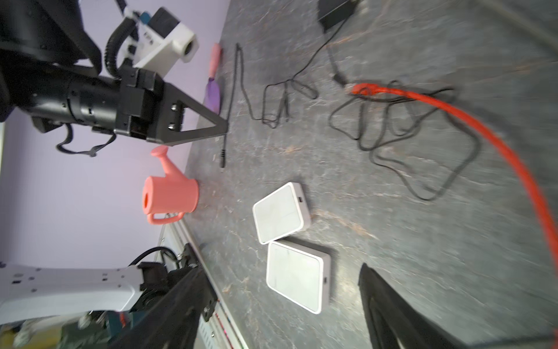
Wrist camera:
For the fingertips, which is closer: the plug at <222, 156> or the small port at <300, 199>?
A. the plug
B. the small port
B. the small port

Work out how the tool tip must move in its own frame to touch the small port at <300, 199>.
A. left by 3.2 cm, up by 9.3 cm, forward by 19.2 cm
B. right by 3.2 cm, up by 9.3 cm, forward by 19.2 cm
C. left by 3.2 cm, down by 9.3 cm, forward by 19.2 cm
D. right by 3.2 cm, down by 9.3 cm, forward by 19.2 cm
D. right by 3.2 cm, down by 9.3 cm, forward by 19.2 cm

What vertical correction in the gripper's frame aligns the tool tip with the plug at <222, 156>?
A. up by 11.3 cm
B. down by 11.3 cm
B. down by 11.3 cm

